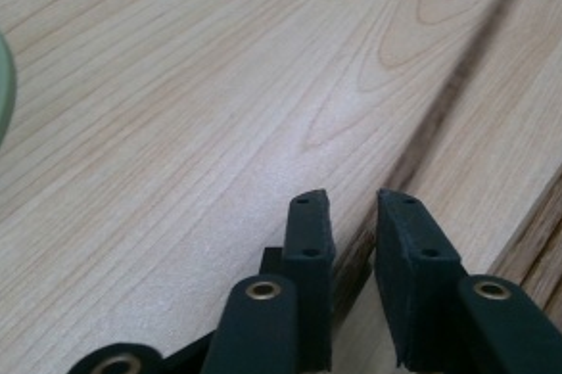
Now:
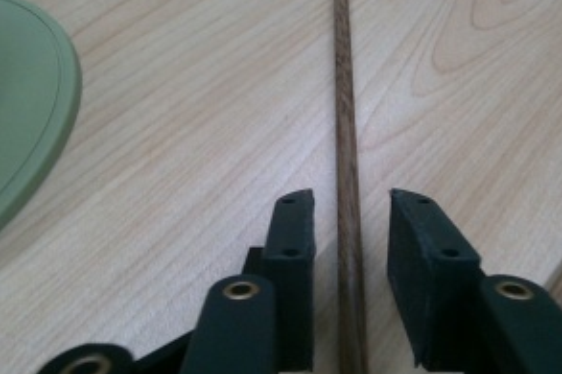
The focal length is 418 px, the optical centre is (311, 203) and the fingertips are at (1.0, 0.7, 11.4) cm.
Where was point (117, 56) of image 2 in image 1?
[55, 54]
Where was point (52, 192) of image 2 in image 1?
out of view
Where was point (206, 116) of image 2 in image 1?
[149, 115]
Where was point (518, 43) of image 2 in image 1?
[462, 37]
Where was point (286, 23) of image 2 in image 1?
[233, 19]
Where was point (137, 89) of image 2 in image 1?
[76, 88]
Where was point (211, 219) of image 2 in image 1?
[155, 222]
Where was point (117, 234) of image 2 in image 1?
[56, 241]
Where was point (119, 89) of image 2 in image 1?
[58, 88]
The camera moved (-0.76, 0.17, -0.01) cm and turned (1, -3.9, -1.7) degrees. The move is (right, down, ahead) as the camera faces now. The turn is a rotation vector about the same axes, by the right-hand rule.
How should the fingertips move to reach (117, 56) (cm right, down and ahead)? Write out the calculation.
In image 1: (55, 54)
Lens distortion: small
Corrected for the turn = (55, 54) rotated by (-1, 3.9, 1.7) degrees = (98, 61)
Shift in x = 98 − 117 = -19 px
Pixels from centre = 98 − 311 = -213 px
Depth = (focal length × move right − pixels from centre × move ahead) ÷ shift = (418 × (-0.76) − (-213) × (-0.01)) ÷ (-19) = (-317.68 − 2.13) ÷ (-19) = -319.81 ÷ (-19) = 16.8 cm
Right of the camera = (x − centre x) × depth ÷ focal length = (117 − 311) × 16.8 ÷ 418 = -7.8 cm
Down from the camera = (y − centre y) × depth ÷ focal length = (56 − 203) × 16.8 ÷ 418 = -5.9 cm
From the fingertips = (right, down, depth) − fingertips = (-7.8, -5.9, 16.8) − (1.0, 0.7, 11.4) = (-8.8, -6.6, 5.4) cm
Between the fingers? no
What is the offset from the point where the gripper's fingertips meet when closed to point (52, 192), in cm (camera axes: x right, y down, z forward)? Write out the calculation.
In image 1: out of view, so can't triangulate
Depth ≈ 12.7 cm
Right of the camera = (x − centre x) × depth ÷ focal length = (52 − 311) × 12.7 ÷ 418 = -7.9 cm
Down from the camera = (y − centre y) × depth ÷ focal length = (192 − 203) × 12.7 ÷ 418 = -0.3 cm
From the fingertips = (right, down, depth) − fingertips = (-7.9, -0.3, 12.7) − (1.0, 0.7, 11.4) = (-8.9, -1.0, 1.3) cm
Between the fingers? no
